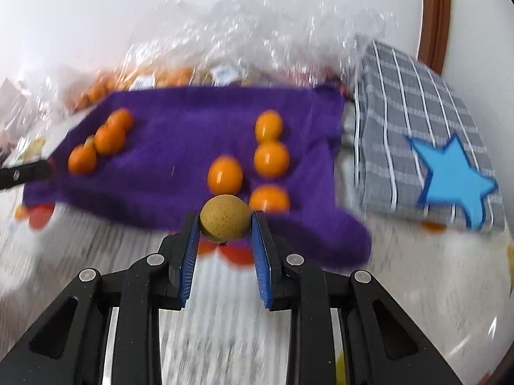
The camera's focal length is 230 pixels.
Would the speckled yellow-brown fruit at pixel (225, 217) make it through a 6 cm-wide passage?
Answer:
Yes
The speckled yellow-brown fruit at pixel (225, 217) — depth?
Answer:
Around 10.9 cm
